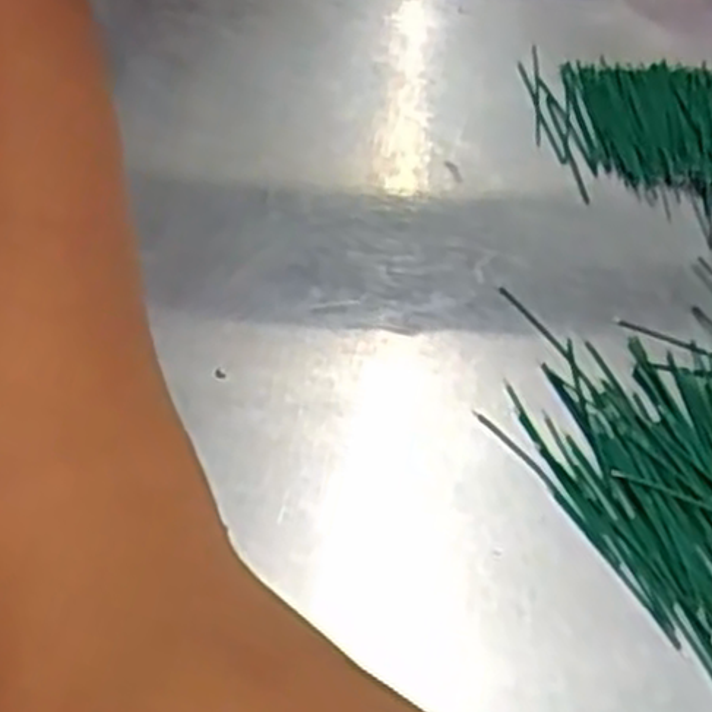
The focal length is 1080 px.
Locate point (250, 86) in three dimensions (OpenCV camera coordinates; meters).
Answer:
(-0.034, -0.088, 0.345)

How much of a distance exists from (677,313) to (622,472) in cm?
5.5

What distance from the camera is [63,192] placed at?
238 millimetres

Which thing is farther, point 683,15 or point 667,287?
point 683,15

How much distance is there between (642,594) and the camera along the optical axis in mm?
265

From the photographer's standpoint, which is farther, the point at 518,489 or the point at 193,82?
the point at 193,82

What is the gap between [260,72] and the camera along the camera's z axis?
0.347 m

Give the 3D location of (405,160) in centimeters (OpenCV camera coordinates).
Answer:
(1.6, -6.2, 33.3)

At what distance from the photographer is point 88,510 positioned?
19.2 cm

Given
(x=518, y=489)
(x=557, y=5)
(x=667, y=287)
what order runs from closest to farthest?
(x=518, y=489) → (x=667, y=287) → (x=557, y=5)

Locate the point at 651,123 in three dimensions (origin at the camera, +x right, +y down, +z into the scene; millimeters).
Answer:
(93, -74, 335)

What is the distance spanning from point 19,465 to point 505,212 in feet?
0.588

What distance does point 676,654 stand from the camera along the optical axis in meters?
0.259

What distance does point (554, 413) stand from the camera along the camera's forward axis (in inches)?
11.37

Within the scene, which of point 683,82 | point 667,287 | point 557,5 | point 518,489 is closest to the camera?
point 518,489

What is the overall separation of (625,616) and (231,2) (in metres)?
0.233

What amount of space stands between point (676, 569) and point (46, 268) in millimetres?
162

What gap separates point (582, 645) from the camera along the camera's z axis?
0.260 m

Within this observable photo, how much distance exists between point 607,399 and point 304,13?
0.558ft

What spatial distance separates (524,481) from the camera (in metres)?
0.279

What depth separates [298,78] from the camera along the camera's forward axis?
0.345m

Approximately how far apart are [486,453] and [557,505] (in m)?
0.022
